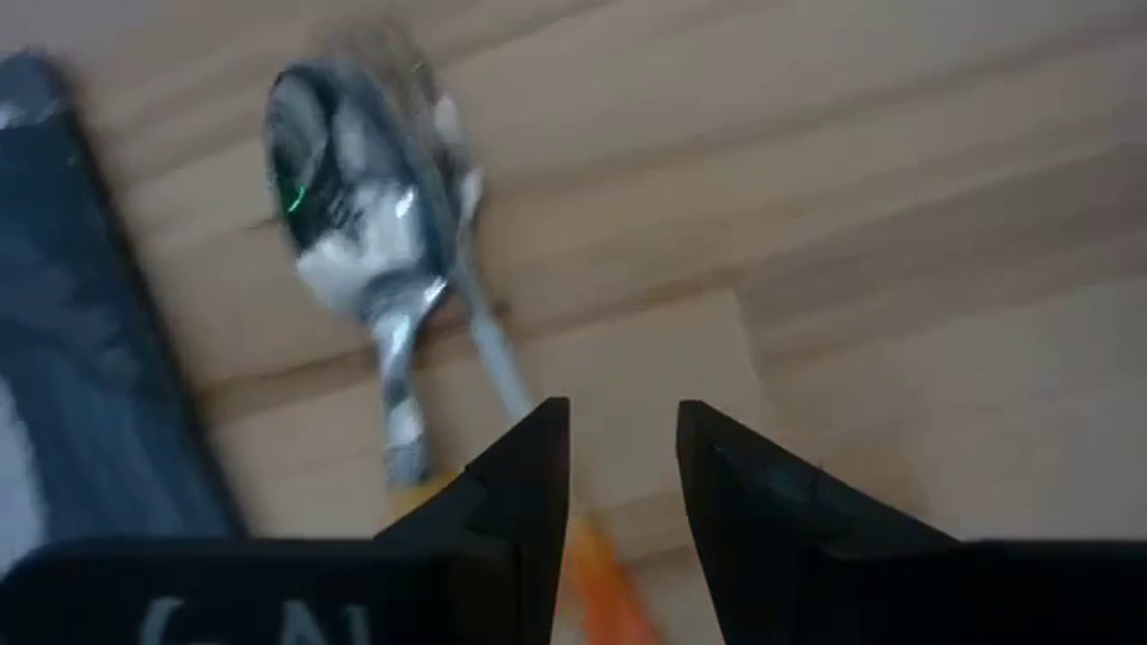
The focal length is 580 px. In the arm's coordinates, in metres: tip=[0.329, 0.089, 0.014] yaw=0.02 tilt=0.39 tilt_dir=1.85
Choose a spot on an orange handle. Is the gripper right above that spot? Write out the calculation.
Orange handle: pixel (606, 583)
Spot straight below the gripper: (632, 415)
Error right in the picture ≈ -0.006 m
Error up in the picture ≈ -0.039 m
Picture right, in the arm's axes = (cos(yaw), sin(yaw)) = (cos(0.02), sin(0.02)) = (1.000, 0.020)
Picture up, in the arm's axes = (-sin(yaw), cos(yaw)) = (-0.020, 1.000)
Move = error right × picture right + error up × picture up = -0.006 × (1.000, 0.020) + (-0.039) × (-0.020, 1.000) = (-0.005, -0.039) m
New position = tip + move = (0.329, 0.089) + (-0.005, -0.039) = (0.324, 0.050) m
Length of the move = √((-0.005)² + (-0.039)²) = 0.039 m
Lined up (within 0.02 m)? 0.039 ≥ 0.02, so no
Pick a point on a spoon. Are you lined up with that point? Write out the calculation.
Spoon: pixel (350, 197)
Spot straight below the gripper: (632, 415)
Error right in the picture ≈ -0.060 m
Error up in the picture ≈ 0.047 m
Picture right, in the arm's axes = (cos(yaw), sin(yaw)) = (cos(0.02), sin(0.02)) = (1.000, 0.020)
Picture up, in the arm's axes = (-sin(yaw), cos(yaw)) = (-0.020, 1.000)
Move = error right × picture right + error up × picture up = -0.060 × (1.000, 0.020) + 0.047 × (-0.020, 1.000) = (-0.061, 0.046) m
New position = tip + move = (0.329, 0.089) + (-0.061, 0.046) = (0.268, 0.135) m
Length of the move = √((-0.061)² + 0.046²) = 0.076 m
Lined up (within 0.02 m)? 0.076 ≥ 0.02, so no
